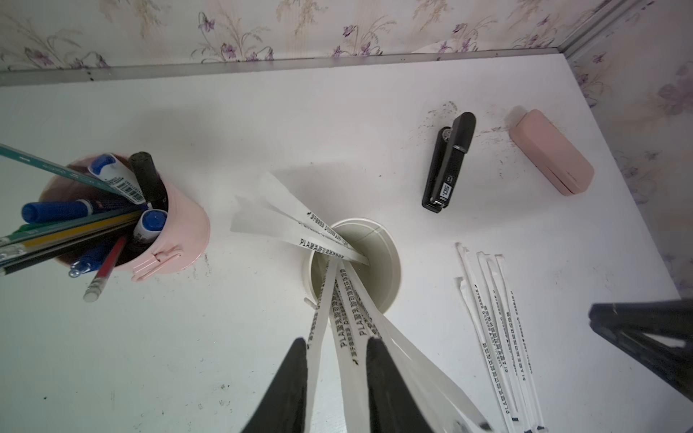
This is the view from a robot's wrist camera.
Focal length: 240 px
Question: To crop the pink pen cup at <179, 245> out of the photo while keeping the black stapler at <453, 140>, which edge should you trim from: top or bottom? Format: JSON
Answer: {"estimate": "bottom"}

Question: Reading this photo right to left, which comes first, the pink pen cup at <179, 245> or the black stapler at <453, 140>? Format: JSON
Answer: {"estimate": "the black stapler"}

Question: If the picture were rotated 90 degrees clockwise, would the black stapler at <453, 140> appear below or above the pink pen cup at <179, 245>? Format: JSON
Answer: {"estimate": "below"}

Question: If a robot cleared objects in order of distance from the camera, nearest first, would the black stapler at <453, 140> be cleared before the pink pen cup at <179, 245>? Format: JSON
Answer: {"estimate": "no"}

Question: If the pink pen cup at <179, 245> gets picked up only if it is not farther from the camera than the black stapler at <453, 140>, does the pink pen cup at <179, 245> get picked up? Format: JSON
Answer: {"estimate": "yes"}

